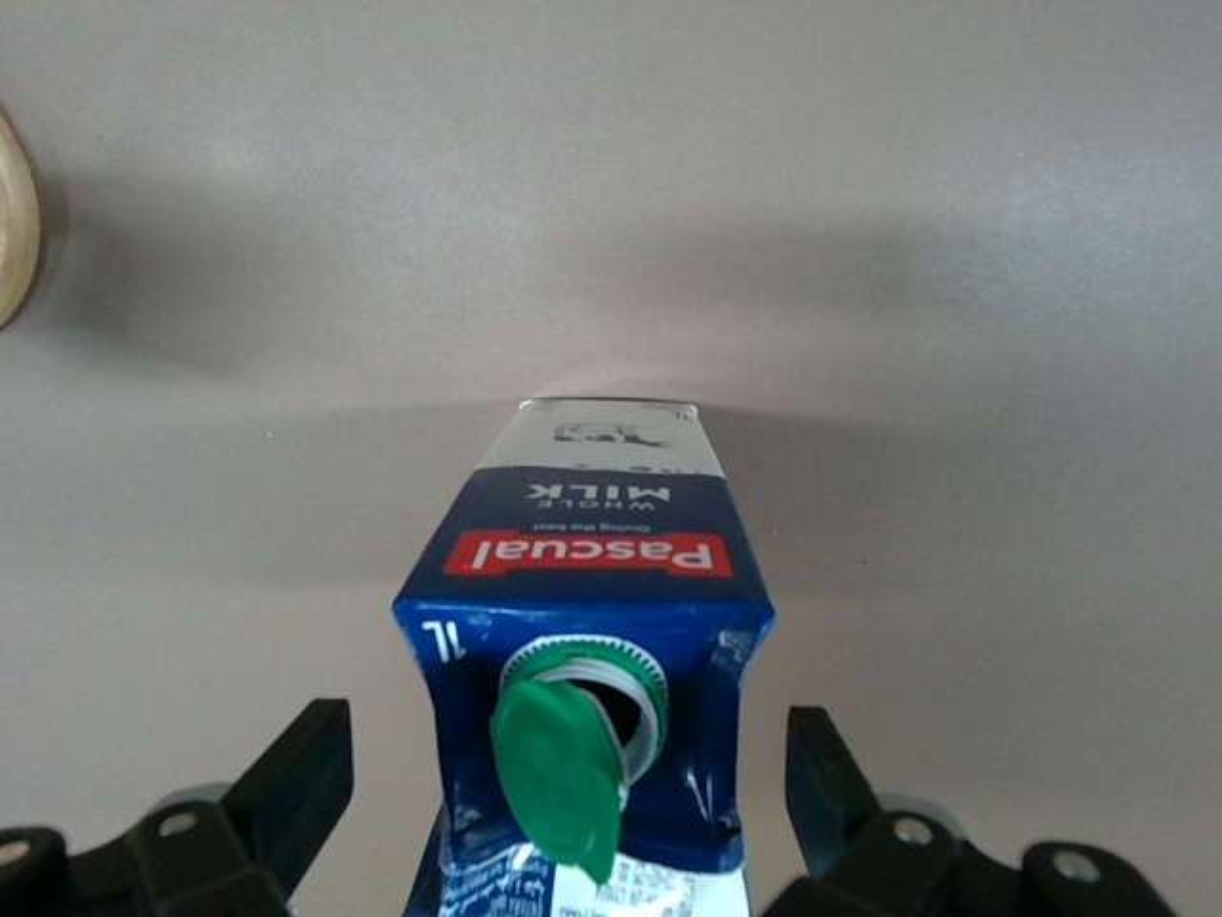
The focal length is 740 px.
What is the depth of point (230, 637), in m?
0.35
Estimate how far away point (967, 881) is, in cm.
10.0
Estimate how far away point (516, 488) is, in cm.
19.3
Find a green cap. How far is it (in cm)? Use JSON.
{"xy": [558, 759], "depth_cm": 11.9}
